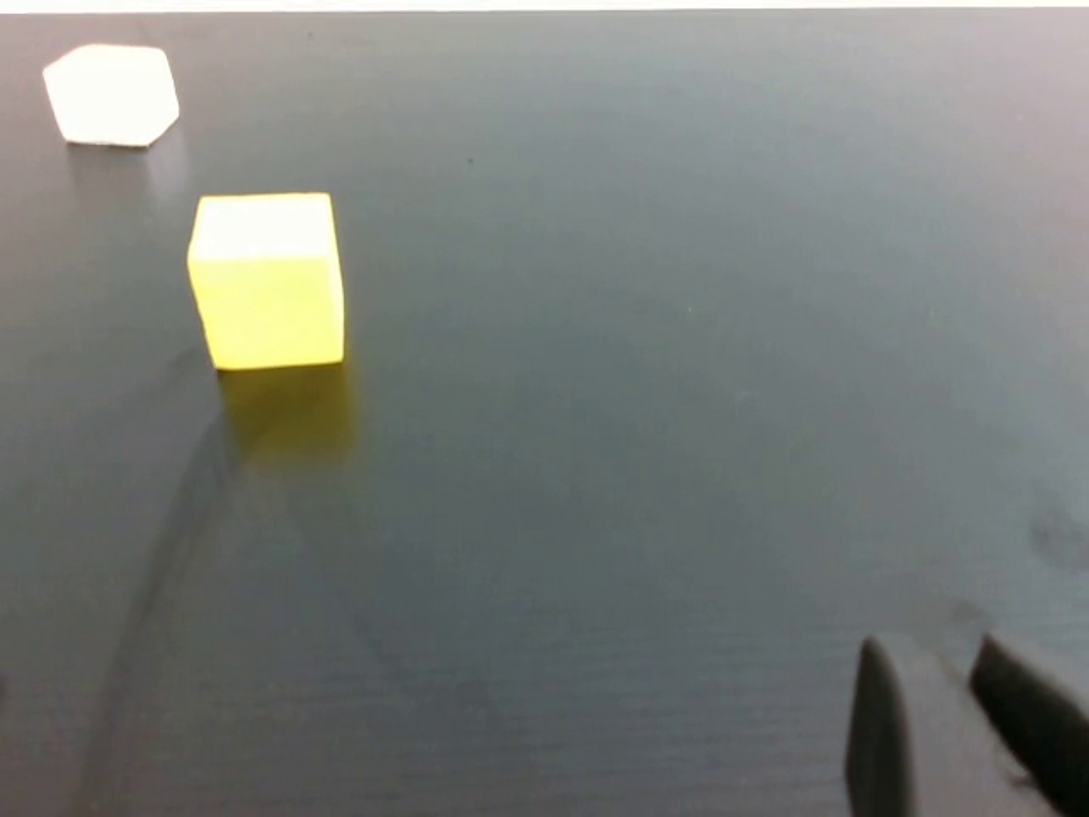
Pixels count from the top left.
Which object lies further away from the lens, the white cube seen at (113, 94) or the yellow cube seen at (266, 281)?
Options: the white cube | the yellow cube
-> the white cube
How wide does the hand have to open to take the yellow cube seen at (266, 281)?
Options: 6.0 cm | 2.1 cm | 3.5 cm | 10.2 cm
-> 3.5 cm
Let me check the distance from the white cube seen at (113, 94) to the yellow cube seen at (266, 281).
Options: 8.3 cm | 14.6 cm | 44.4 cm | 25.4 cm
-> 14.6 cm
